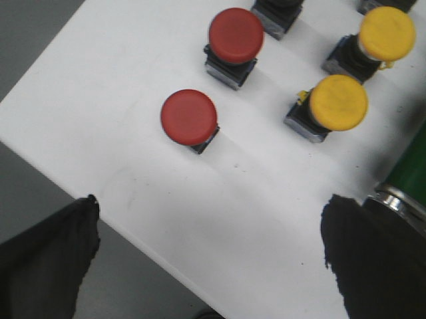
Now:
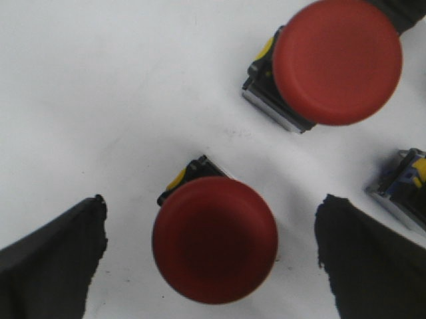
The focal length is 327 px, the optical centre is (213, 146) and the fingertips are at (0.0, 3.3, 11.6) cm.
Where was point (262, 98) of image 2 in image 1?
[215, 67]
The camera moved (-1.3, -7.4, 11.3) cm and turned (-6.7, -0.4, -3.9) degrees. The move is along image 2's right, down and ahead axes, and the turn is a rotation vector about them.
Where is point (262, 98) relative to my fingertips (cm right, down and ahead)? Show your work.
Same point in image 1: (215, 67)
Lens distortion: small
Corrected for the turn = (215, 67) rotated by (6.7, 0.4, 3.9) degrees = (224, 26)
Shift in y = 26 - 98 = -72 px
Pixels from centre = 26 - 146 = -120 px
Depth = (focal length * move down - pixels from centre * move ahead) / shift = (327 * (-7.4) - (-120) * 11.3) / (-72) = (-2419.8 - (-1356)) / (-72) = -1063.8 / (-72) = 14.8 cm
Right of the camera = (x - centre x) * depth / focal length = (262 - 213) * 14.8 / 327 = 2.2 cm
Down from the camera = (y - centre y) * depth / focal length = (98 - 146) * 14.8 / 327 = -2.2 cm
Offset = (right, down, depth) - fingertips = (2.2, -2.2, 14.8) - (0.0, 3.3, 11.6) = (2.2, -5.5, 3.2) cm
Between the fingers? no
